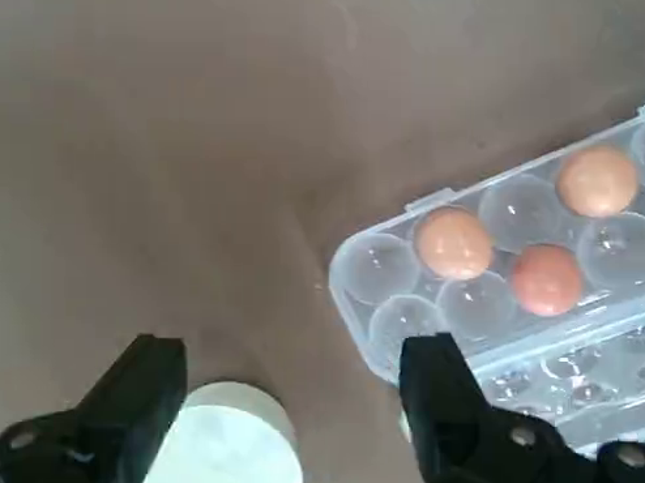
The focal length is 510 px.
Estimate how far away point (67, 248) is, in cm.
37.0
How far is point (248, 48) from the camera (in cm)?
32.6
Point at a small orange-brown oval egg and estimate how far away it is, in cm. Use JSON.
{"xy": [547, 280], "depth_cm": 30.0}
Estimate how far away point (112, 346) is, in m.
0.386
